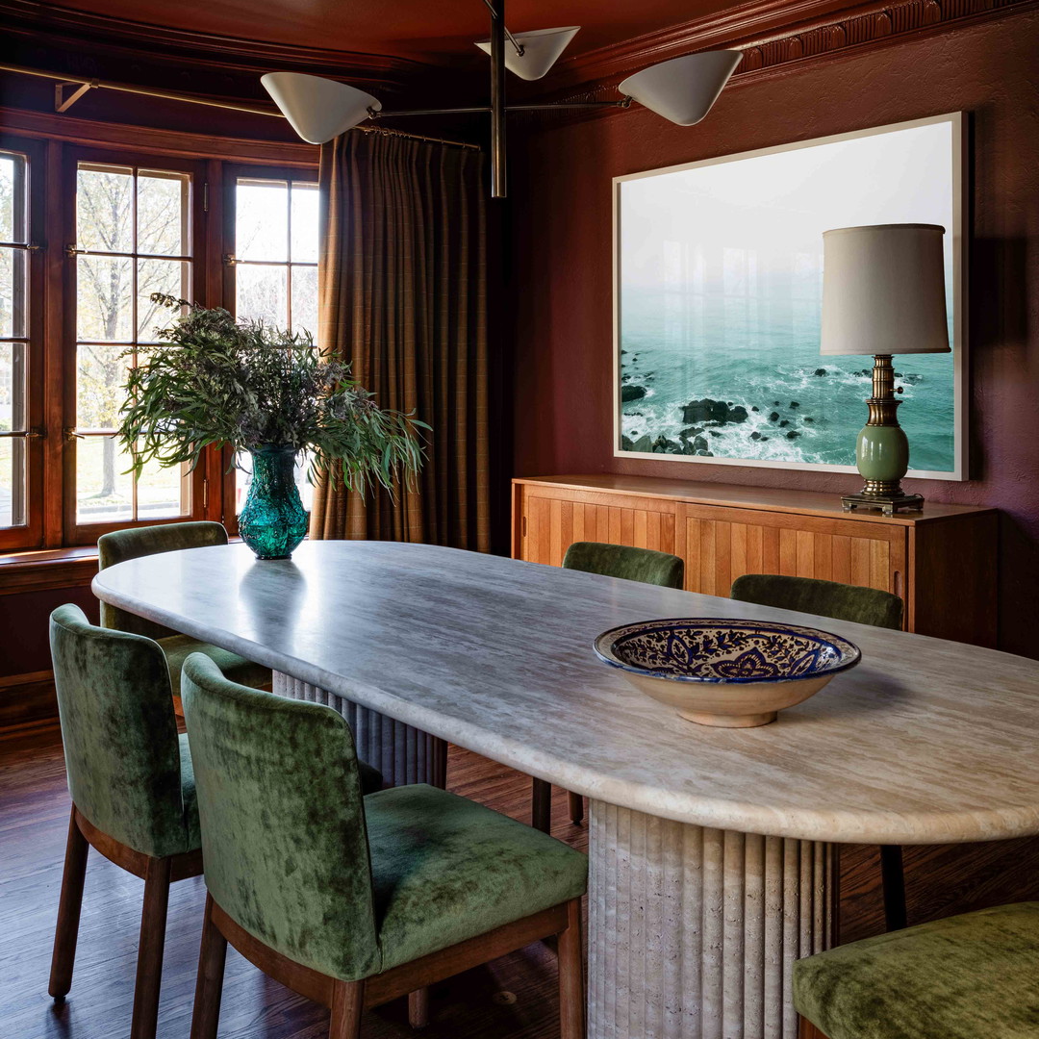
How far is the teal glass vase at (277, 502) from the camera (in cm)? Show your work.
Endpoints: (273, 444), (273, 559)
Actual size ~ 32.4 cm
Size in the image = 559 - 444 = 115 px
Focal length ~ 1060 px
Depth = focal length * actual size / size in the image = 1060 * 32.4 / 115 = 298.6 cm
